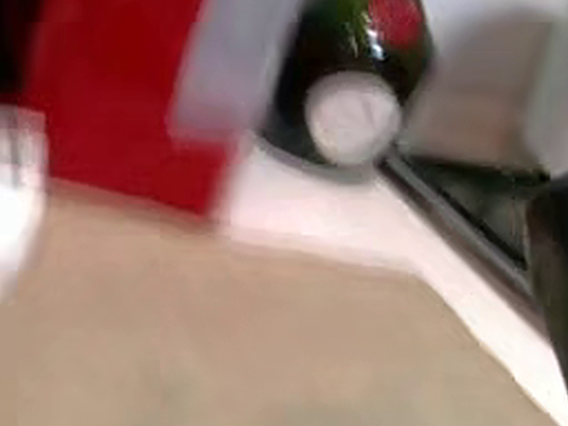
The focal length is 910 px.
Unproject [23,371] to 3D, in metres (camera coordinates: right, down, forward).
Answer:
(-0.080, 0.049, 0.273)

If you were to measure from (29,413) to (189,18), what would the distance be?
0.180 m

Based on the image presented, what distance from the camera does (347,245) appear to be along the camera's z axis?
0.472 metres

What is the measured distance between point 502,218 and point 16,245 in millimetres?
326

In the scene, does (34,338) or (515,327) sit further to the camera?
(515,327)

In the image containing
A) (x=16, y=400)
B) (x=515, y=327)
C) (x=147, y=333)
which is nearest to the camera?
(x=16, y=400)

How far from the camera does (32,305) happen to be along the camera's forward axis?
0.997ft

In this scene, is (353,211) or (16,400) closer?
(16,400)

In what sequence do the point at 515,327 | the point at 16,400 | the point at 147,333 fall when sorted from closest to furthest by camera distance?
the point at 16,400, the point at 147,333, the point at 515,327

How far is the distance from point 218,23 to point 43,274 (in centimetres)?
12.9

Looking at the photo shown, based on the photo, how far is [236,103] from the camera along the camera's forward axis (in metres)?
0.399

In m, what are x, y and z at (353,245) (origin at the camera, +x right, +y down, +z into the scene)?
(0.035, 0.016, 0.475)

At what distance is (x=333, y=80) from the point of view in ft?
1.751

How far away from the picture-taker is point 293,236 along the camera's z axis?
0.460 metres

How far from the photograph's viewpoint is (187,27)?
369mm

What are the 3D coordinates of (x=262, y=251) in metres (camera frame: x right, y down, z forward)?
(-0.010, 0.017, 0.414)

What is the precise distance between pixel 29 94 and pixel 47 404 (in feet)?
0.490

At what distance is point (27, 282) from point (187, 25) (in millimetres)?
127

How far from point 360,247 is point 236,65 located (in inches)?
5.24

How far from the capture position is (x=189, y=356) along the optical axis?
319mm

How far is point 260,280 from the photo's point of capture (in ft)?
1.271

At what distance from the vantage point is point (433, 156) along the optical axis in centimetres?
63.2
